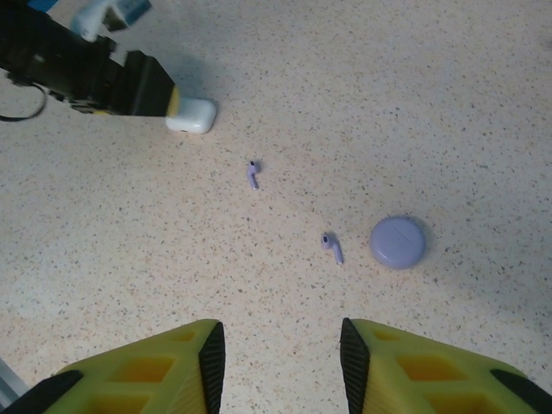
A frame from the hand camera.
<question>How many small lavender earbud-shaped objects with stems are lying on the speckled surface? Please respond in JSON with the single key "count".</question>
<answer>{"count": 2}</answer>
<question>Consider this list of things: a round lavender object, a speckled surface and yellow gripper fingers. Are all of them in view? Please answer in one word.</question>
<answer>Yes</answer>
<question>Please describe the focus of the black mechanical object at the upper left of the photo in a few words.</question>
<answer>Somewhat blurred</answer>
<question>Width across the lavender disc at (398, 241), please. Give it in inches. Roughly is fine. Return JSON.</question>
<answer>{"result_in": 2}</answer>
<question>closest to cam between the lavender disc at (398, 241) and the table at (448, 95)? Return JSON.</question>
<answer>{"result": "lavender disc"}</answer>
